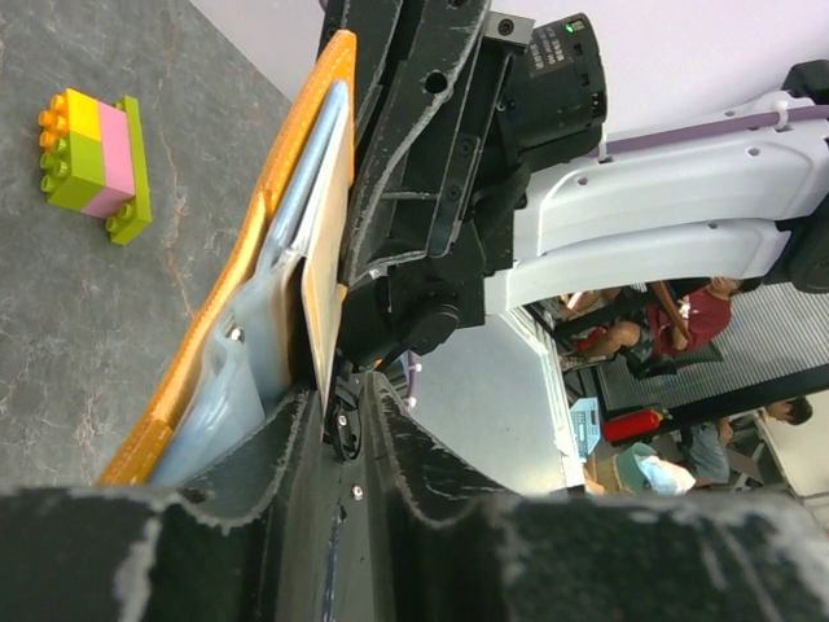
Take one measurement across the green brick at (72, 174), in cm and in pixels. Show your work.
Actual size ≈ 4.3 cm
Opposite edges: (72, 132), (72, 209)
Apparent size = 209 - 132 = 77 px
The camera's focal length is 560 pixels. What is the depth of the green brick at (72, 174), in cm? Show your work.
Distance = focal length * actual size / apparent size = 560 * 4.3 / 77 = 31.3 cm
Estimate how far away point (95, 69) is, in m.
0.398
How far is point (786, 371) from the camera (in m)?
3.522
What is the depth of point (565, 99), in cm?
27.0
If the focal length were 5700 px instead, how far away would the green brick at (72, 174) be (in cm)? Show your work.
Distance = focal length * actual size / apparent size = 5700 * 4.3 / 77 = 318.3 cm
